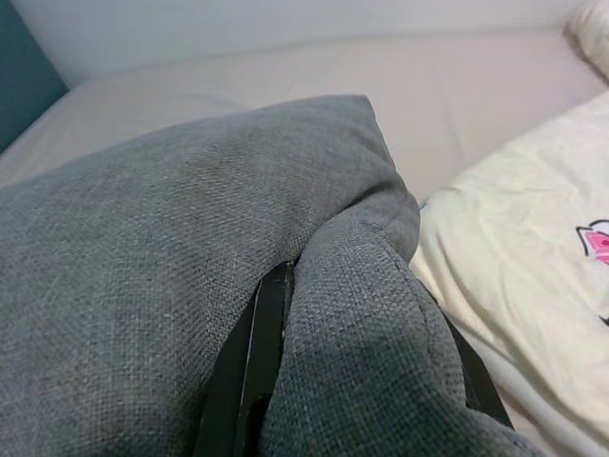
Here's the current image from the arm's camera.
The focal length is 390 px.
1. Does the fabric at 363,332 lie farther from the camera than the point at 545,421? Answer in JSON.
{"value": false}
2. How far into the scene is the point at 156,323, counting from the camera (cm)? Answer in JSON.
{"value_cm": 7.3}
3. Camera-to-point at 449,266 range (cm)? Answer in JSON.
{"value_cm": 34.7}
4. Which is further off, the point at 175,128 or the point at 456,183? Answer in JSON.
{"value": "point at 456,183"}
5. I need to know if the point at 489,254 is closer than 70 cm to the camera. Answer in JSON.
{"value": true}
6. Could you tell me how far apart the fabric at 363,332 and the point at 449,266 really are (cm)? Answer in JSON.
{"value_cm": 30.8}
